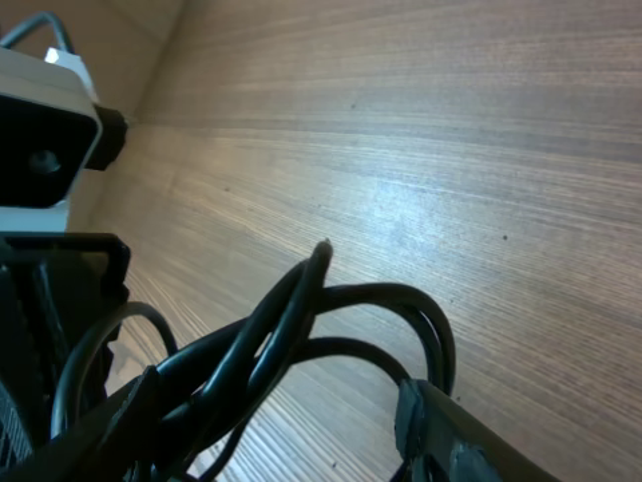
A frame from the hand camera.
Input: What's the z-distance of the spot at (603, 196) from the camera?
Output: Depth: 303 millimeters.
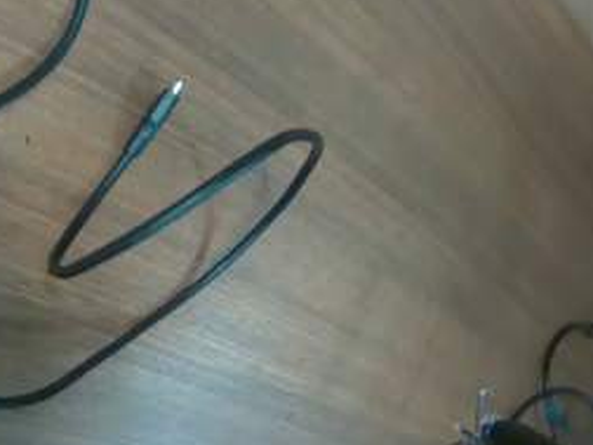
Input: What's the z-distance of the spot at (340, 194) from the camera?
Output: Depth: 522 millimeters.
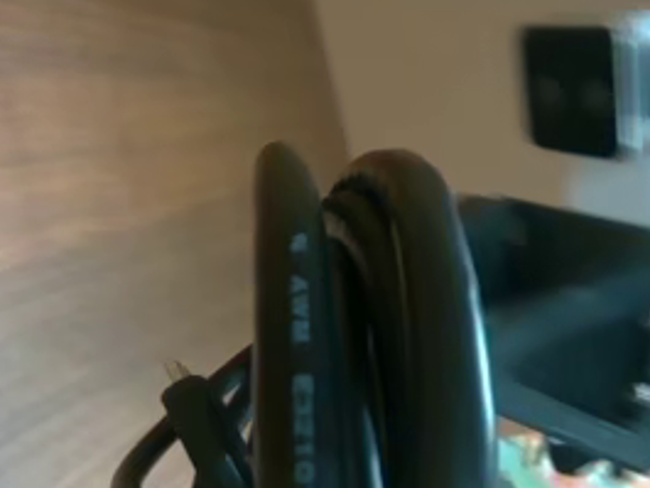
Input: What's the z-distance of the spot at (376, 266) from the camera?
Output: Depth: 81 millimeters.
